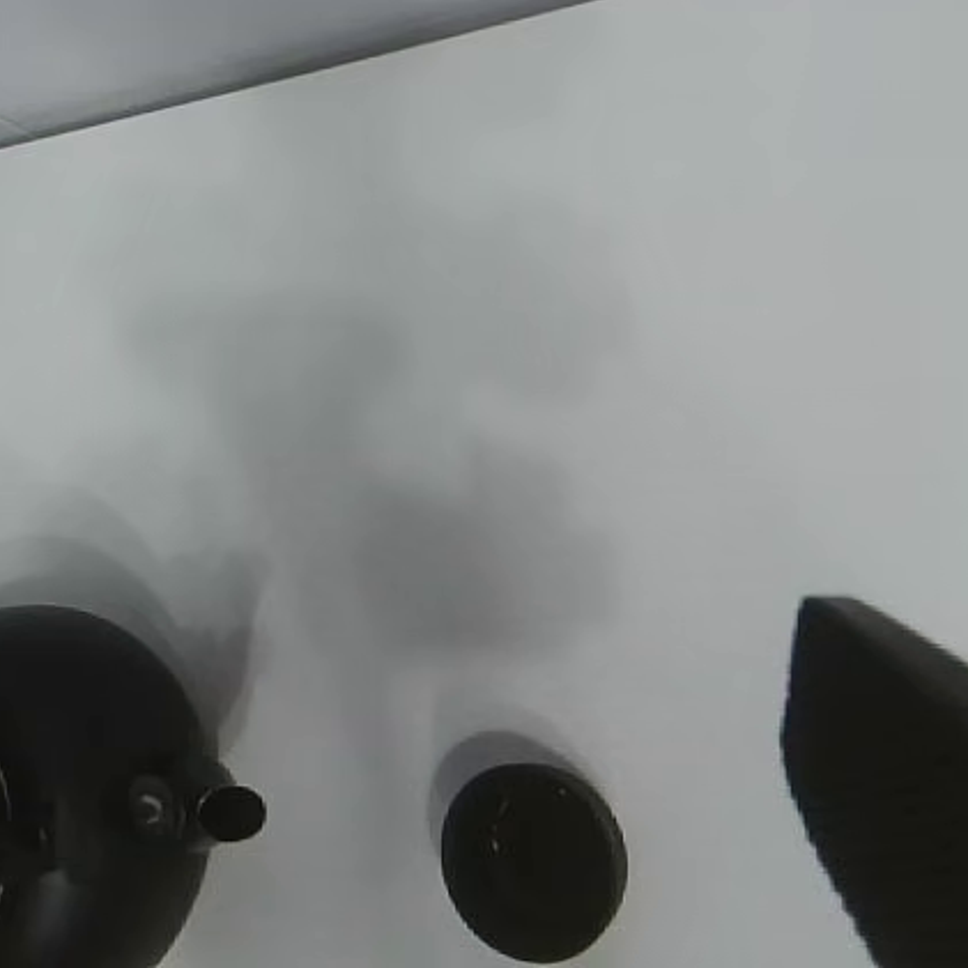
**Under 100 mm from my fingertips to the teacup at pixel <532, 861>?
[A] No
[B] Yes**
A

**Estimate the sideways and vertical offset of the kettle at pixel <67, 787> from the gripper's line of sight.
[A] left: 71 mm / up: 151 mm
[B] left: 71 mm / down: 151 mm
[C] right: 71 mm / down: 151 mm
[D] right: 71 mm / up: 151 mm**
B

**How much more must the gripper move forward for its fingers to be level with the kettle at pixel <67, 787>?
[A] 162 mm
[B] 639 mm
[C] 1268 mm
[D] 322 mm**
A

